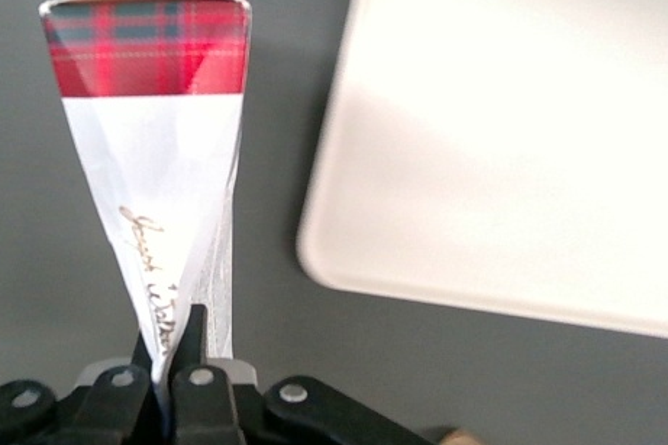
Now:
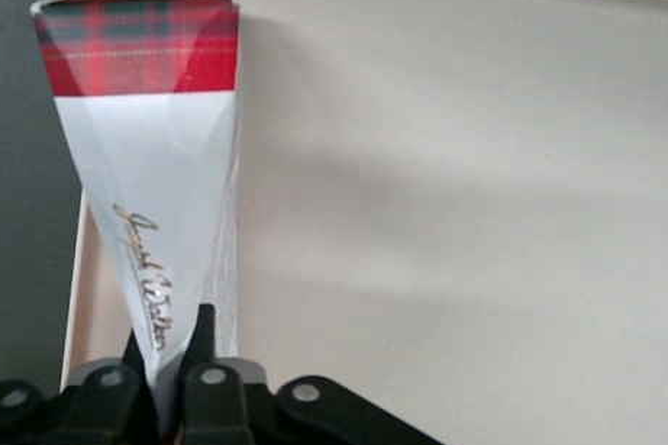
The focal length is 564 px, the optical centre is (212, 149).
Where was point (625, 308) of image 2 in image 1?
out of view
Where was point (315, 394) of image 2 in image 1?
on the gripper
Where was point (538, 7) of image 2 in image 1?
out of view
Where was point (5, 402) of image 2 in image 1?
on the gripper
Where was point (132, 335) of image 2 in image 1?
on the gripper
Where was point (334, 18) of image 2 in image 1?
out of view
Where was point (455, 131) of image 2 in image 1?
[602, 45]
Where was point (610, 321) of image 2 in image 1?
out of view
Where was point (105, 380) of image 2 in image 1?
on the gripper
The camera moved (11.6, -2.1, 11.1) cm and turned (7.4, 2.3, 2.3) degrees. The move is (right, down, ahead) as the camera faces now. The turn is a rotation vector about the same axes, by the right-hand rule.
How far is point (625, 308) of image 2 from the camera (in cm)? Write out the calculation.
In image 1: out of view, so can't triangulate
Estimated depth ≈ 26.8 cm
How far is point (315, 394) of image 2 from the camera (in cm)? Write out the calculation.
In image 1: it moves with the camera, so can't triangulate
Estimated depth ≈ 10.7 cm
